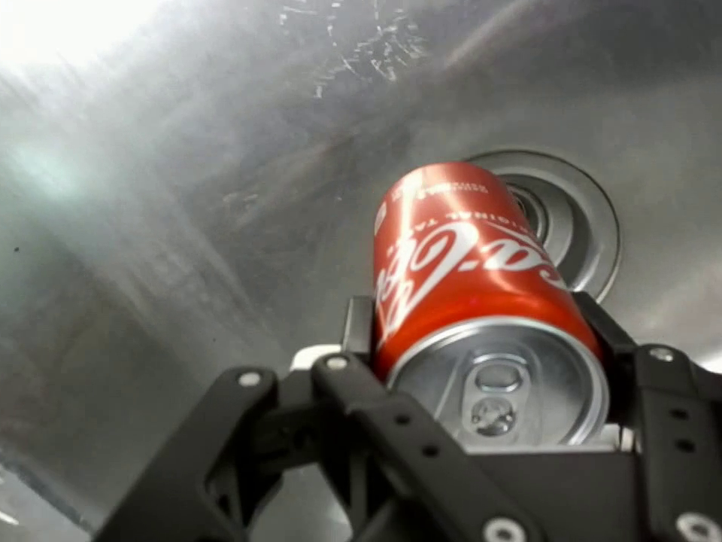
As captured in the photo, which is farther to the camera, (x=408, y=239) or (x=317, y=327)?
(x=317, y=327)

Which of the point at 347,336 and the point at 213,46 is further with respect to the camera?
the point at 213,46

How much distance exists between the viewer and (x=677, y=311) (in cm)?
28.7

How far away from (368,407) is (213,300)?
200 millimetres

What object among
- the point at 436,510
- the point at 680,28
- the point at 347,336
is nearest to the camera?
the point at 436,510

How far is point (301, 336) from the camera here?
29.8 cm

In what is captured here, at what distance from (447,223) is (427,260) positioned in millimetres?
16

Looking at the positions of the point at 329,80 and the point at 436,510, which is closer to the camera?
the point at 436,510

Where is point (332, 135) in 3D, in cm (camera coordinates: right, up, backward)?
(-1.3, 6.2, -25.0)

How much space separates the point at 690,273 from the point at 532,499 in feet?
0.793

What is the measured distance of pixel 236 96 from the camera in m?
0.252

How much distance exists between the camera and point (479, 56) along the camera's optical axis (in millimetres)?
232

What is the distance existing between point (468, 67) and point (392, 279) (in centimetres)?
12.2

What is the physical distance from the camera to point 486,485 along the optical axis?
78 millimetres

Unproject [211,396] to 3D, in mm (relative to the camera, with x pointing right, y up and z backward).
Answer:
(-30, -25, -112)

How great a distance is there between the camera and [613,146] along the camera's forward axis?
0.254 m

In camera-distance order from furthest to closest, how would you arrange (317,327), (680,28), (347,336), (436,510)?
(317,327), (680,28), (347,336), (436,510)

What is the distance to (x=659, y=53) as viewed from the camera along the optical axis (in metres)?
0.234

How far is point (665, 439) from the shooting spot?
0.090 meters

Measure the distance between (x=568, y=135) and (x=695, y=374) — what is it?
0.520 ft

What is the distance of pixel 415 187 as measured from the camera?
18.6 cm

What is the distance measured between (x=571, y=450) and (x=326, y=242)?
0.638 ft

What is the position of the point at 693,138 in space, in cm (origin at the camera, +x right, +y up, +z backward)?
(15.0, 6.0, -24.8)
